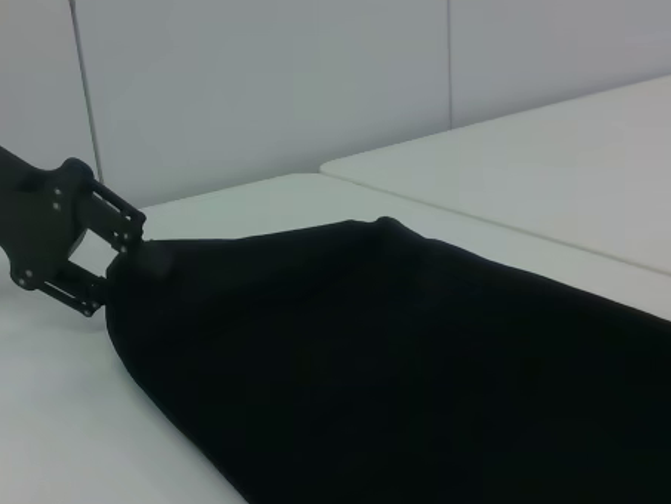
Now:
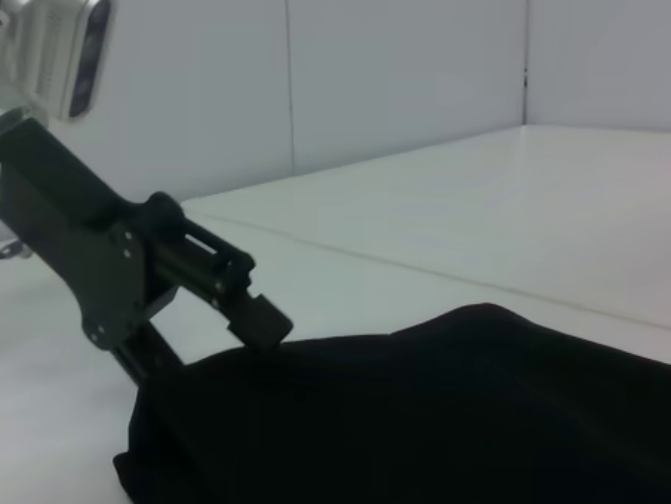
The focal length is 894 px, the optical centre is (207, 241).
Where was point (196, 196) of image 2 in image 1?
[340, 154]
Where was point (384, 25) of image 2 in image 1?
out of view
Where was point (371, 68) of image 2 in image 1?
[541, 5]
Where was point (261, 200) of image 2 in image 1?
[412, 160]
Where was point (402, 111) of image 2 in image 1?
[577, 52]
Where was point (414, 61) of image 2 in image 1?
out of view
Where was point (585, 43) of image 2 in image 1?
out of view
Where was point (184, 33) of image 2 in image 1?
out of view
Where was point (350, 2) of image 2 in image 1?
out of view
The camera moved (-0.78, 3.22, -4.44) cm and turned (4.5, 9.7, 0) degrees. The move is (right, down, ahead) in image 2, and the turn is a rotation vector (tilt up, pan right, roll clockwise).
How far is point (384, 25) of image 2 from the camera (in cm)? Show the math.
Match in image 1: out of view, so can't triangulate
Depth by eye ~ 104.3 cm
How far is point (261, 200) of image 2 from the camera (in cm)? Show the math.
Match in image 1: (412, 160)
Lens distortion: small
Corrected for the turn = (412, 160) rotated by (-4.5, -9.7, 0) degrees = (257, 232)
Shift in y = 232 - 200 = 32 px
Pixels from centre = 232 - 241 = -9 px
Depth = (focal length * move down - pixels from centre * move ahead) / shift = (894 * 3.22 - (-9) * (-4.44)) / 32 = (2878.68 - 39.96) / 32 = 2838.72 / 32 = 88.7 cm
